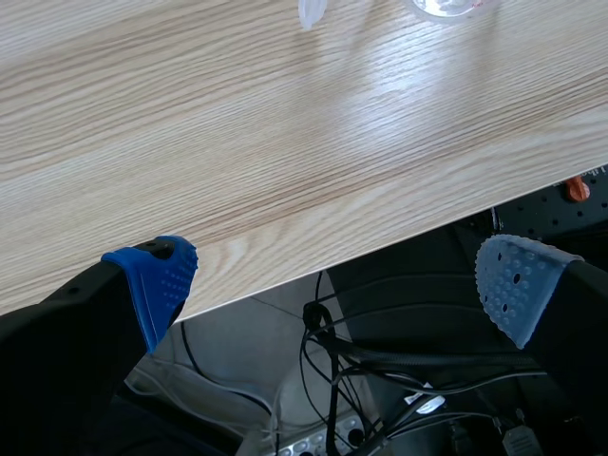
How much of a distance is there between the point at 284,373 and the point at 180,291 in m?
0.88

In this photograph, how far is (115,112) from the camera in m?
0.24

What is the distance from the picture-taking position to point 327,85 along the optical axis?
23.3cm

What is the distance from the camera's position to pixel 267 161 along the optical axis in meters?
0.23

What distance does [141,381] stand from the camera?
92.9 centimetres

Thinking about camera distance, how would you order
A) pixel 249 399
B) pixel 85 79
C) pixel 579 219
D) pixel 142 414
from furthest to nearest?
pixel 249 399
pixel 142 414
pixel 579 219
pixel 85 79

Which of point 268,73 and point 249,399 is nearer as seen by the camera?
point 268,73

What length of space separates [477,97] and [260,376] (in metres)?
0.85

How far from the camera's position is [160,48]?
0.24 m

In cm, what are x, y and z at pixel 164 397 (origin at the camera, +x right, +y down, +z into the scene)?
(-35.2, 40.3, 92.1)

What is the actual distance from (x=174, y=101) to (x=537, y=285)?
228mm

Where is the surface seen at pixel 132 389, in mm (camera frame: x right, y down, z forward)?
(-416, 367, 885)

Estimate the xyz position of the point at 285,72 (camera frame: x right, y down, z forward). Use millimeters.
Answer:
(-13, -103, 236)

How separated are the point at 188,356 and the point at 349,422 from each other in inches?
16.63

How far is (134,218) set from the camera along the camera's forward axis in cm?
23.0

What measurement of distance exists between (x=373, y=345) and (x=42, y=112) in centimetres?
37.3

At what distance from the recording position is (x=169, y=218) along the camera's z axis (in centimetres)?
22.8

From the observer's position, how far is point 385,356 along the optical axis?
1.357ft

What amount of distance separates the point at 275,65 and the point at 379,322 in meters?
0.30

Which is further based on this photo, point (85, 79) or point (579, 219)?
point (579, 219)

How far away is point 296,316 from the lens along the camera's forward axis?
0.94 m

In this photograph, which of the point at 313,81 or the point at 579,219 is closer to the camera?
the point at 313,81

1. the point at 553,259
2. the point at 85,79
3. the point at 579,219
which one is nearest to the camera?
the point at 553,259
